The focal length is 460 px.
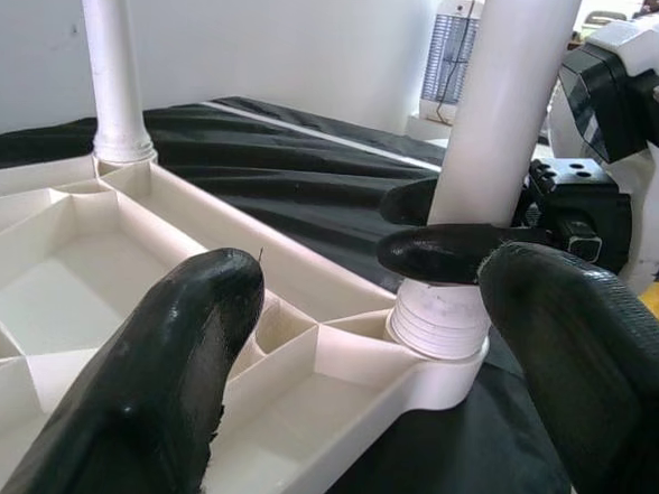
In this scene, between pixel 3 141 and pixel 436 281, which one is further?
pixel 3 141

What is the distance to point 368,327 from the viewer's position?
0.856 feet

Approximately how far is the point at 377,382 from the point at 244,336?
0.589ft

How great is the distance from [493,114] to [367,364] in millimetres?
144

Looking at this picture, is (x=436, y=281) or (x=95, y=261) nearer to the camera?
(x=436, y=281)

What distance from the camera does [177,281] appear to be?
77 millimetres

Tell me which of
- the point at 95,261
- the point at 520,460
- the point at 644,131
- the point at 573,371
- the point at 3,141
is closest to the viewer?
the point at 573,371

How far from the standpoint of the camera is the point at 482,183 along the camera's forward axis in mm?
200

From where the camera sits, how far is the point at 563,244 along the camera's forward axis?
0.170 meters

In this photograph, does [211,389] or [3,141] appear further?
[3,141]

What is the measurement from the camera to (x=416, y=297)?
0.232 meters

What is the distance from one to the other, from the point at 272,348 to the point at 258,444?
60mm

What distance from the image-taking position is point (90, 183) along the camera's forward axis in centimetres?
37.9

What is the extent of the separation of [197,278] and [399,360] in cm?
18.2

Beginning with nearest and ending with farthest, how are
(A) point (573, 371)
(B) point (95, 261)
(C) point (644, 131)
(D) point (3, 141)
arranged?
(A) point (573, 371) → (C) point (644, 131) → (B) point (95, 261) → (D) point (3, 141)

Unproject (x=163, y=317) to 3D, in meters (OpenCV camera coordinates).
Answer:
(-0.025, 0.010, 0.067)

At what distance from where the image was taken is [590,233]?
0.557ft

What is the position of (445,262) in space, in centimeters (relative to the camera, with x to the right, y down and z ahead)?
(4.9, 0.7, 19.2)

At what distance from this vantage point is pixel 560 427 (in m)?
0.072

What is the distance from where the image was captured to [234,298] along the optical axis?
0.085 metres

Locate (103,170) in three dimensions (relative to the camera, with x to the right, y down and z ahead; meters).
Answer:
(-0.206, -0.069, 0.413)

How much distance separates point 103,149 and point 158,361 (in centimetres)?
40.3

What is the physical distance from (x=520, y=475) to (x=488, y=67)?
0.671 ft
